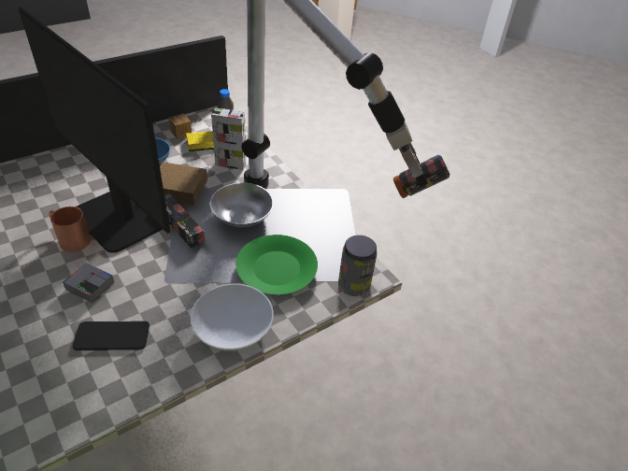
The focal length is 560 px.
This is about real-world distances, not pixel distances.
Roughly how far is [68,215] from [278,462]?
0.979 m

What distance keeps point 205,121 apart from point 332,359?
3.142ft

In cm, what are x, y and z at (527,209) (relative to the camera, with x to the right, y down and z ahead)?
(106.2, -12.8, 273.2)

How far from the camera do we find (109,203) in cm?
155.6

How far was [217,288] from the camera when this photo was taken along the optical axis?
1.309 m

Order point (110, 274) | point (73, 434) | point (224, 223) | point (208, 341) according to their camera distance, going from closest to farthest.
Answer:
point (73, 434)
point (208, 341)
point (110, 274)
point (224, 223)

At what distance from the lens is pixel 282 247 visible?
1.476m

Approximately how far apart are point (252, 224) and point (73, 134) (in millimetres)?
514

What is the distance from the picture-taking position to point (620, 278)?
2.432m

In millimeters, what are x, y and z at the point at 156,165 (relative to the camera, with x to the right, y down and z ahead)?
(-324, -143, 1155)

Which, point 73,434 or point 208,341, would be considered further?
point 208,341

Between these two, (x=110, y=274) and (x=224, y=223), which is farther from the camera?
(x=224, y=223)

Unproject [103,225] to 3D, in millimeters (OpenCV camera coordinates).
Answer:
(-558, -26, 1492)

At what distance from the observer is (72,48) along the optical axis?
1.198 m

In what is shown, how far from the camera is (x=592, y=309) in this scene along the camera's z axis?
2.289 m

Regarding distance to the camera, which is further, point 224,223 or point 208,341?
point 224,223

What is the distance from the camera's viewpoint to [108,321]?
4.182 ft

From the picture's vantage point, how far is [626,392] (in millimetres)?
2014

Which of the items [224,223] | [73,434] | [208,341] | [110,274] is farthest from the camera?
[224,223]

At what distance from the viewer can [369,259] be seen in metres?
1.292

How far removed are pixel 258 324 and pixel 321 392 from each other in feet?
2.484

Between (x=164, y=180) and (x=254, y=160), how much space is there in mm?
259

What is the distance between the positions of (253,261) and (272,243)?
7.5 centimetres
